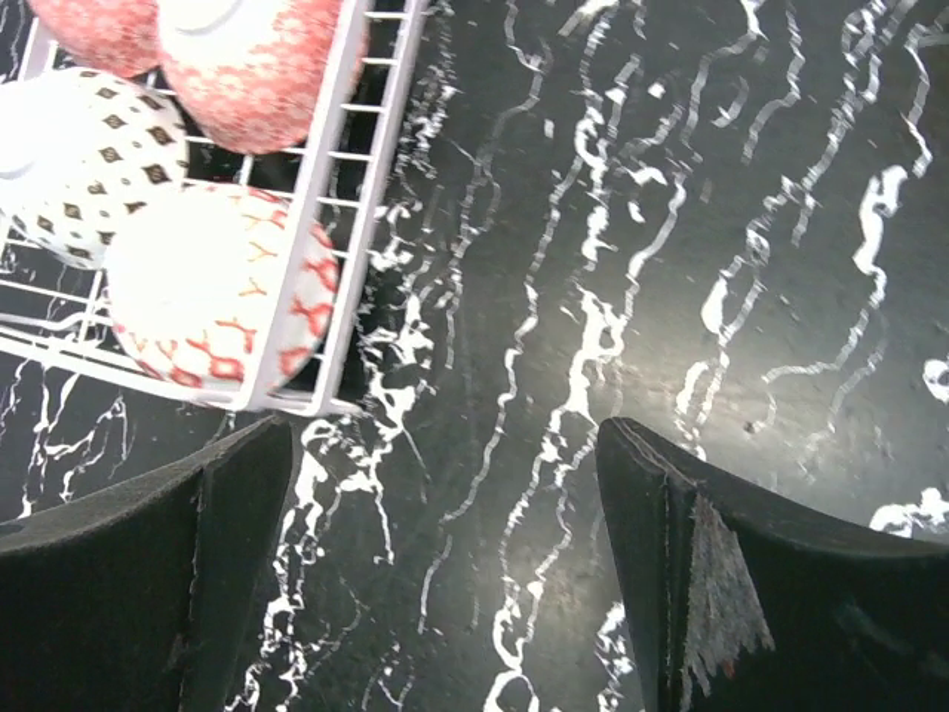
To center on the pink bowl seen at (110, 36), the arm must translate left.
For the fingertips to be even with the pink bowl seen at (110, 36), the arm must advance 26.5cm.
